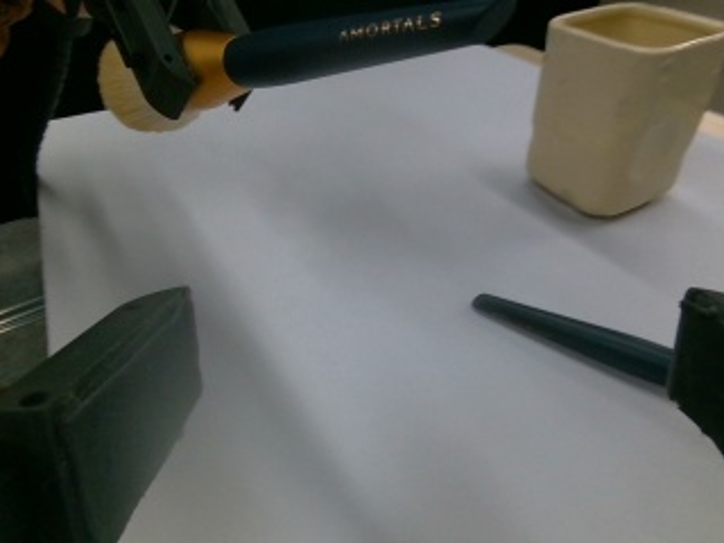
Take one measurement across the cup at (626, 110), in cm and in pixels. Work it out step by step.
Physical span ≈ 9.3 cm
Endpoints: (540, 93), (695, 124)
Apparent span = √((695 − 540)² + (124 − 93)²) = 158 px
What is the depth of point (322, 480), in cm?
19.4
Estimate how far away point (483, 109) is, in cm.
46.2
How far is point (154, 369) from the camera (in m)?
0.07
